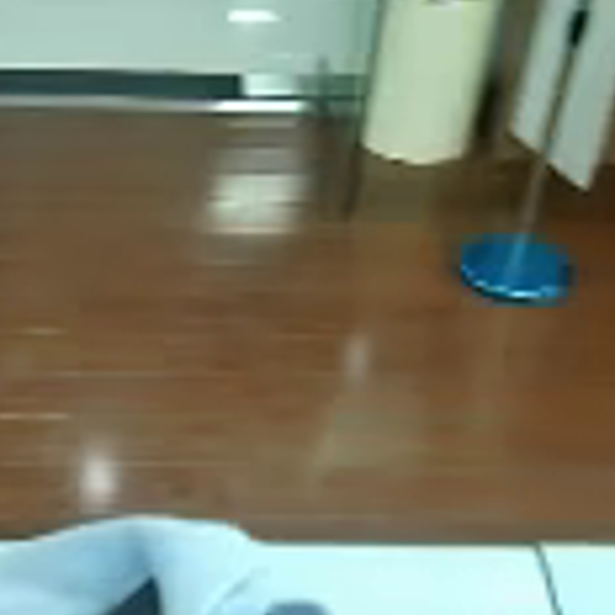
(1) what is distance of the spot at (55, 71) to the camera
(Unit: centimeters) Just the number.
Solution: 144.1
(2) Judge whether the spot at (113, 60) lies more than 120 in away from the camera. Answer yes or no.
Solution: no
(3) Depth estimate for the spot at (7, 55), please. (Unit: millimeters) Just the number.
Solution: 1428
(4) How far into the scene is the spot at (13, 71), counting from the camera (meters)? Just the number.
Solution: 1.434
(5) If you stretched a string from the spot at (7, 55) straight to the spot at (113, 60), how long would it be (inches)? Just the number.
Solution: 4.9
